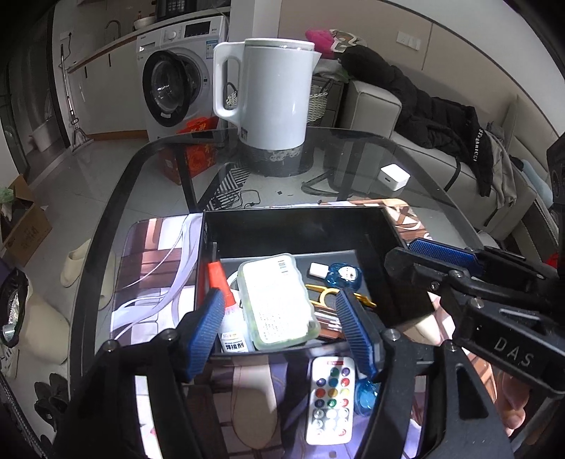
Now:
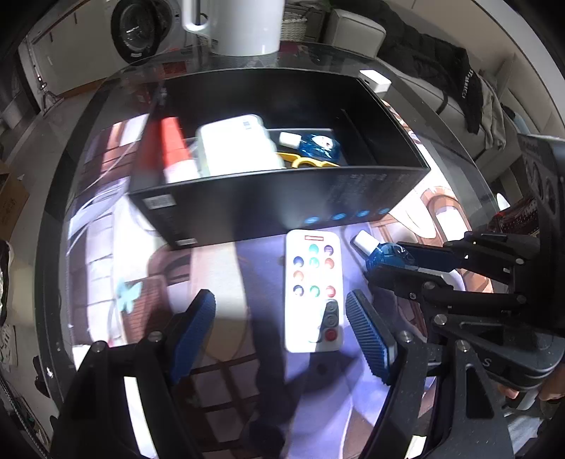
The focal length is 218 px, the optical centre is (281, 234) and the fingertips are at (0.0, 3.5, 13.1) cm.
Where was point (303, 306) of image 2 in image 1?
[322, 414]
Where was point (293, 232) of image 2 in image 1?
[318, 359]
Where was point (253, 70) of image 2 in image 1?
[283, 210]
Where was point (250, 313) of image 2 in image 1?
[280, 417]
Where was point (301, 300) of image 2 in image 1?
[321, 410]
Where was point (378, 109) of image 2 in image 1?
[396, 243]
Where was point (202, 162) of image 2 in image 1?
[246, 303]
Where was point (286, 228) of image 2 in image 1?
[313, 356]
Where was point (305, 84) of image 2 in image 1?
[333, 216]
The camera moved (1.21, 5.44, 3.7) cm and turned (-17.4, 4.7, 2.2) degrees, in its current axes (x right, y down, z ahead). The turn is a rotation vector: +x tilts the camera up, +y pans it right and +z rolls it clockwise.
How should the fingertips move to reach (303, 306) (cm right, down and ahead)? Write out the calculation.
Match in image 1: (322, 414)
Lens distortion: too large to triangulate
Depth ≈ 13.7 cm
Right of the camera ≈ 1.4 cm
Down from the camera ≈ 4.7 cm
Offset = (right, down, depth) − fingertips = (1.4, 4.7, 13.7) − (0.0, 3.5, 13.1) = (1.4, 1.2, 0.6) cm
Would the fingertips close on that exact spot? maybe
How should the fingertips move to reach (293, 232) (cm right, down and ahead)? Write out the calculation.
Match in image 1: (318, 359)
Lens distortion: too large to triangulate
Depth ≈ 15.7 cm
Right of the camera = (x − centre x) × depth ÷ focal length = (293 − 281) × 15.7 ÷ 218 = 0.9 cm
Down from the camera = (y − centre y) × depth ÷ focal length = (232 − 234) × 15.7 ÷ 218 = -0.1 cm
Offset = (right, down, depth) − fingertips = (0.9, -0.1, 15.7) − (0.0, 3.5, 13.1) = (0.9, -3.6, 2.6) cm
Would the fingertips close on that exact spot? no
